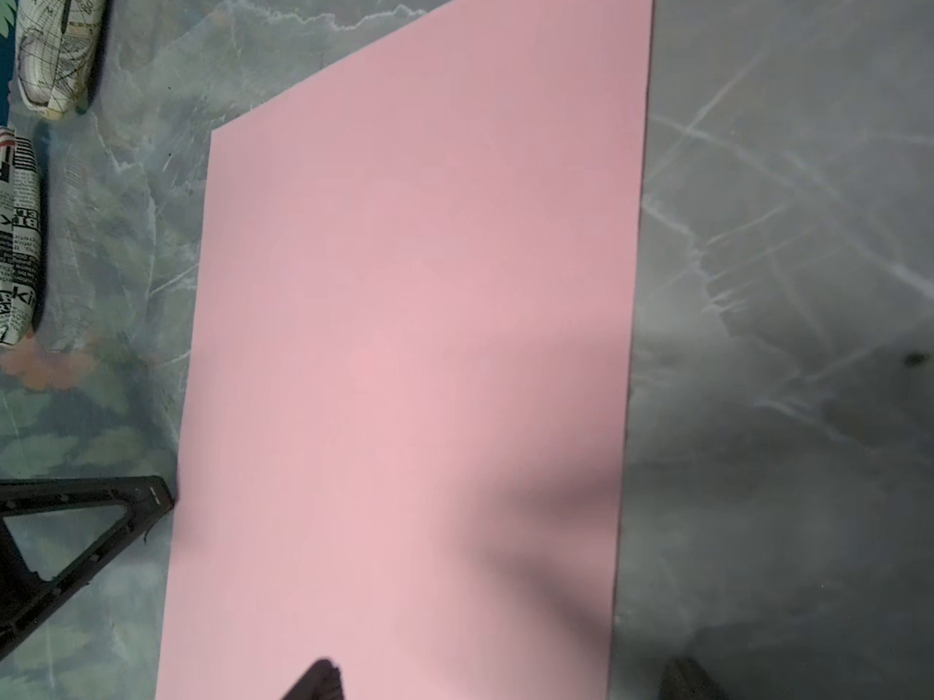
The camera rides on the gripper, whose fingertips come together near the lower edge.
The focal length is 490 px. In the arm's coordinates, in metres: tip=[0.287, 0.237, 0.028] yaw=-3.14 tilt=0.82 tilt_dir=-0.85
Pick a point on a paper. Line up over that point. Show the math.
Paper: at (405, 397)
Going straight down, the gripper lands at: (544, 655)
Error right in the picture: about -0.044 m
Error up in the picture: about 0.059 m
Picture right, in the arm's axes = (cos(yaw), sin(yaw)) = (cos(-3.14), sin(-3.14)) = (-1.000, -0.002)
Picture up, in the arm's axes = (-sin(yaw), cos(yaw)) = (0.002, -1.000)
Move = error right * picture right + error up * picture up = -0.044 * (-1.000, -0.002) + 0.059 * (0.002, -1.000) = (0.044, -0.059) m
Goal = tip + move = (0.287, 0.237) + (0.044, -0.059) = (0.331, 0.178) m
Length of the move = sqrt(0.044^2 + (-0.059)^2) = 0.074 m
Lined up before the move (within 0.02 m)? 0.074 >= 0.02, so no
